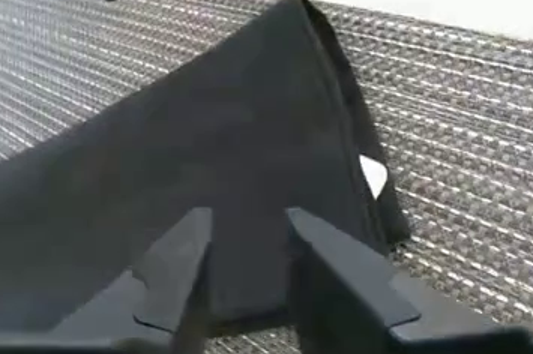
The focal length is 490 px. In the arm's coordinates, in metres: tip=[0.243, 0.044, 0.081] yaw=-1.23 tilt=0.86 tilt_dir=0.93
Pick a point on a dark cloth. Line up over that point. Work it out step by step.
Dark cloth: pixel (237, 138)
Going straight down, the gripper lands at: (376, 266)
Gap right in the picture ~ -0.056 m
Gap up in the picture ~ 0.060 m
Picture right, in the arm's axes = (cos(yaw), sin(yaw)) = (cos(-1.23), sin(-1.23)) = (0.334, -0.942)
Picture up, in the arm's axes = (-sin(yaw), cos(yaw)) = (0.942, 0.334)
Move = gap right * picture right + gap up * picture up = -0.056 * (0.334, -0.942) + 0.060 * (0.942, 0.334) = (0.038, 0.073) m
Target = tip + move = (0.243, 0.044) + (0.038, 0.073) = (0.281, 0.117) m
Distance to move = sqrt(0.038**2 + 0.073**2) = 0.082 m
Already lined up (within 0.02 m)? 0.082 >= 0.02, so no
